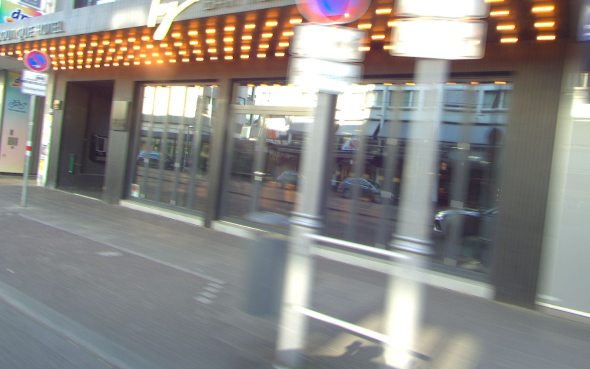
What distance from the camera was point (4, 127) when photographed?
1411cm

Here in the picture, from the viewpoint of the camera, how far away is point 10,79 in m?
14.2

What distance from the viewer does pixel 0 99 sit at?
1455 cm

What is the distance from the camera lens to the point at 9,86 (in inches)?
558

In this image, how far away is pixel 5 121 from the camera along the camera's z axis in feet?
46.8

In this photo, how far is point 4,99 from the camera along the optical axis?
1453 cm
